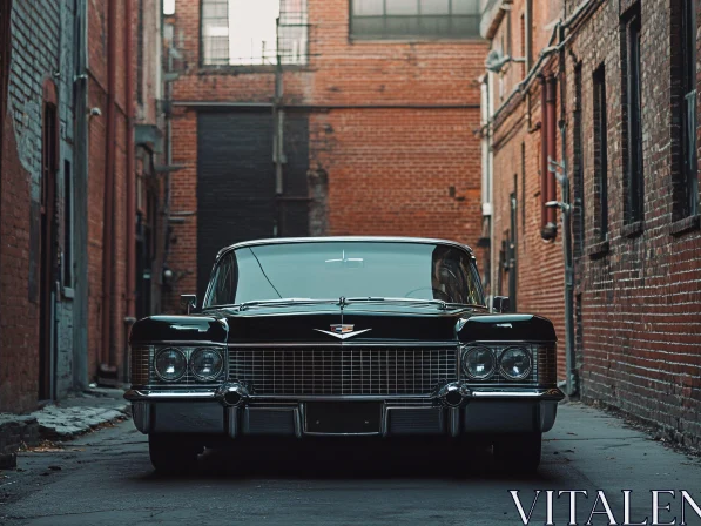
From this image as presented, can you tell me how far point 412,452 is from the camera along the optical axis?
32.2ft

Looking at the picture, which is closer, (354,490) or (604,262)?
(354,490)

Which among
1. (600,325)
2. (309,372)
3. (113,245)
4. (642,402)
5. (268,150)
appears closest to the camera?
(309,372)

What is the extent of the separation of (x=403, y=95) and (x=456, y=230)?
285 cm

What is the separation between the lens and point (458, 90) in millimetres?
28121

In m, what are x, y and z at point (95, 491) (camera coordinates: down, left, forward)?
(1.24, 1.39, 7.83)

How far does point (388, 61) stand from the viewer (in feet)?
92.5

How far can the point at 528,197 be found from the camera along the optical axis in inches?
861

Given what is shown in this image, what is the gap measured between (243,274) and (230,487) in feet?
6.68

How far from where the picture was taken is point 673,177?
444 inches

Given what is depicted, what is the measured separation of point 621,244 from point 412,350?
5.98 metres

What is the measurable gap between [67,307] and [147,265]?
968 centimetres

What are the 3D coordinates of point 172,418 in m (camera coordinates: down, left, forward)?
(0.86, 0.99, 7.98)

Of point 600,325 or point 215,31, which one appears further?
point 215,31

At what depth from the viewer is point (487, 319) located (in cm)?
804

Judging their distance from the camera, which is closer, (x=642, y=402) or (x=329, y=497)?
(x=329, y=497)

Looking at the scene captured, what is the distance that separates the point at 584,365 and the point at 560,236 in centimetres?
237

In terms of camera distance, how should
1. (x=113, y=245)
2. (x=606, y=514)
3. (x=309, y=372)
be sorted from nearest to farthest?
(x=606, y=514) < (x=309, y=372) < (x=113, y=245)

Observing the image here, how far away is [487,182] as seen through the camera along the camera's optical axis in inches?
1067

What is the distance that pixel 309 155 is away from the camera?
92.2 ft

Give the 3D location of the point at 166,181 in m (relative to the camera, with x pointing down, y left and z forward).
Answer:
(-1.57, 3.55, 27.73)

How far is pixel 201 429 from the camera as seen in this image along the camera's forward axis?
26.1 ft

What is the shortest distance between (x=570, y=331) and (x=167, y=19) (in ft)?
46.8
